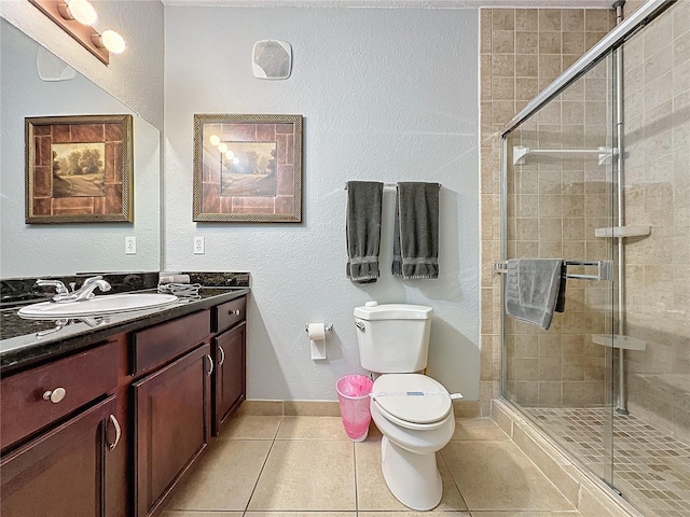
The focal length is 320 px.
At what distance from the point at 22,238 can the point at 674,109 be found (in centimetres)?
282

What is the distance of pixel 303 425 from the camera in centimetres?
185

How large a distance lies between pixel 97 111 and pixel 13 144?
51 centimetres

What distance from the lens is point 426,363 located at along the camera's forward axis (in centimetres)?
182

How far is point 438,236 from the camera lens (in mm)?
1916

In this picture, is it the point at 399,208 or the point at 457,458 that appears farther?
the point at 399,208

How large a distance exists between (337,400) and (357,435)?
30 centimetres

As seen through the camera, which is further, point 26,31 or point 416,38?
point 416,38

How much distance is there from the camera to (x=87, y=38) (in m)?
1.45

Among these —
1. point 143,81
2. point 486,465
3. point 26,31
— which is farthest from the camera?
point 143,81

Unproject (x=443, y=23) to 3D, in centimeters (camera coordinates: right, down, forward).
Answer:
(59, -141, 194)

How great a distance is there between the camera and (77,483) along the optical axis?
0.75 meters

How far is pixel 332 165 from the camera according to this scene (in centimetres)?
196

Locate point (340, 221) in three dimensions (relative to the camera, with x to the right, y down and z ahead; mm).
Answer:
(-29, -226, 1965)

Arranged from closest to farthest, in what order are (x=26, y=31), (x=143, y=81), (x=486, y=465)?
(x=26, y=31), (x=486, y=465), (x=143, y=81)

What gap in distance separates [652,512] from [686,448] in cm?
58

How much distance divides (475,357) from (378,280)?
0.75m

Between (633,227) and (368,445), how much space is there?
1719 millimetres

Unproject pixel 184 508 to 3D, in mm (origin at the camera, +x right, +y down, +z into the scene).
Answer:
(-609, 954, 1231)

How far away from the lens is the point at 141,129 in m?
1.78

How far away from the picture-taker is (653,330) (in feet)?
5.21

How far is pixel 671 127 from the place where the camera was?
1.55 metres

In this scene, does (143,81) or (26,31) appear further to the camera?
(143,81)
